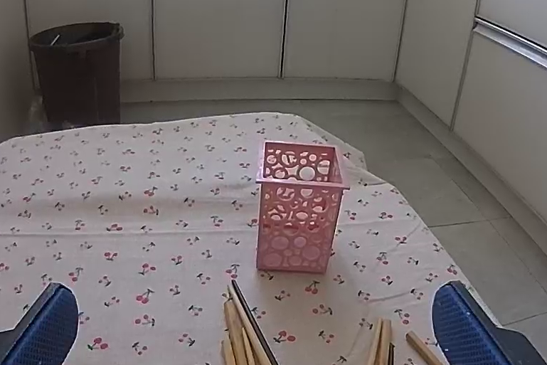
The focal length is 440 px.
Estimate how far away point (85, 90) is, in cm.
103.3
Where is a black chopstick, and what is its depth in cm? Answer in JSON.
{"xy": [235, 287], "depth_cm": 38.6}
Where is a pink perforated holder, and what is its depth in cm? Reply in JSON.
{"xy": [302, 188], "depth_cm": 35.8}
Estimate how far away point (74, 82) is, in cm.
101.0
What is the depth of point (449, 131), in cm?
118.6
